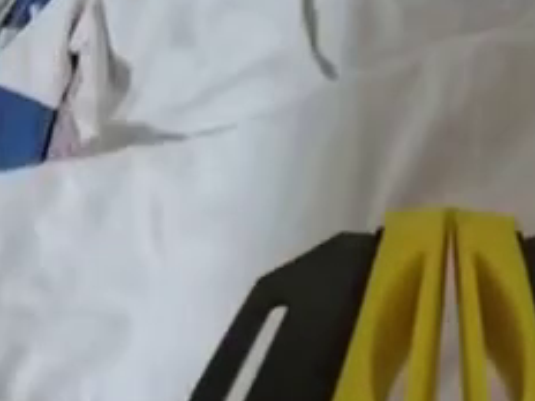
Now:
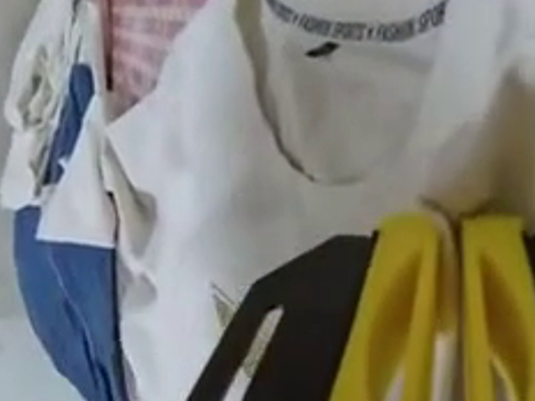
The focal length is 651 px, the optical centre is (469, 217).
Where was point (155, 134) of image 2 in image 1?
[157, 8]
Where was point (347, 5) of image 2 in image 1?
out of view
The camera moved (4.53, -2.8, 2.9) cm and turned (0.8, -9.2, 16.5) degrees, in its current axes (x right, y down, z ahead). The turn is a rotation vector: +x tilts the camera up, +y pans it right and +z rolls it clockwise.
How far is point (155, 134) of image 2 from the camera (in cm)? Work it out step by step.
Same point in image 1: (157, 8)
Lens distortion: too large to triangulate
Depth by eye ≈ 49.2 cm
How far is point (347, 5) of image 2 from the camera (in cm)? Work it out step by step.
Same point in image 1: out of view, so can't triangulate
Depth by eye ≈ 26.9 cm
